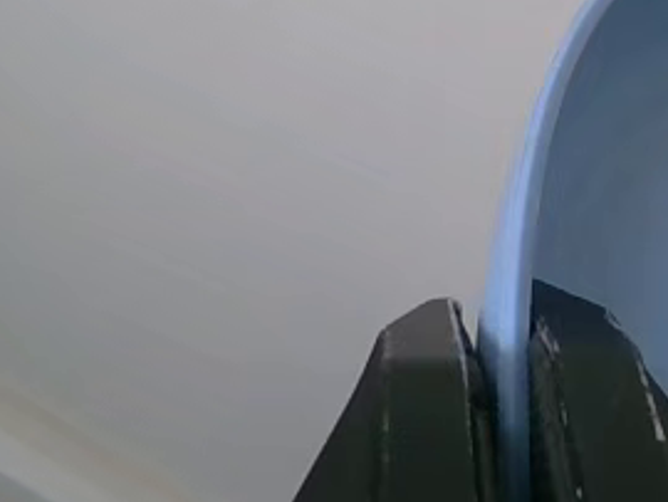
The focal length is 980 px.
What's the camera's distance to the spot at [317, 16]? about 0.808 m
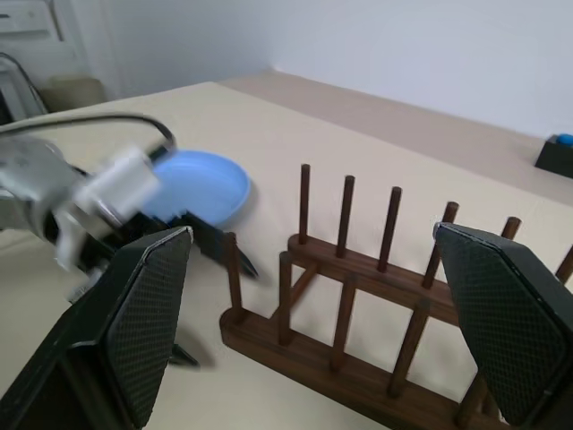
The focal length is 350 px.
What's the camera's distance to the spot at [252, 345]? about 0.238 m
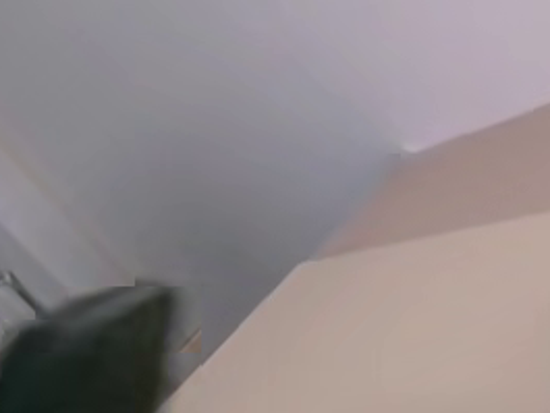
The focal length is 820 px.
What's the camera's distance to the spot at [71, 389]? about 0.075 m
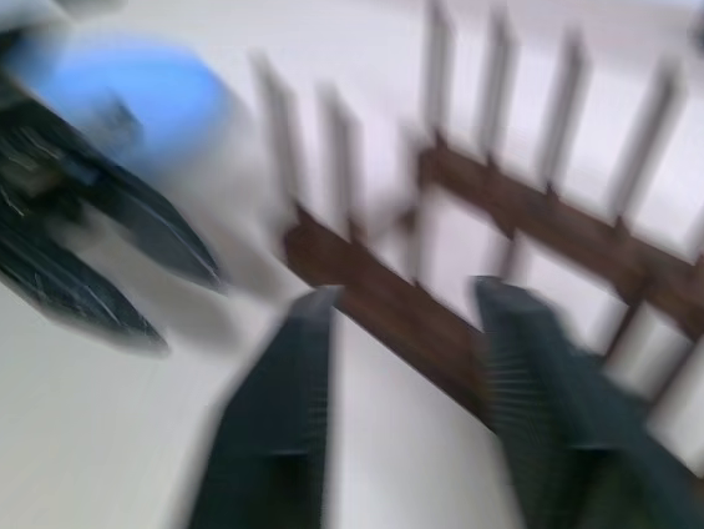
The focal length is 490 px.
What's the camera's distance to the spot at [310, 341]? about 0.078 m
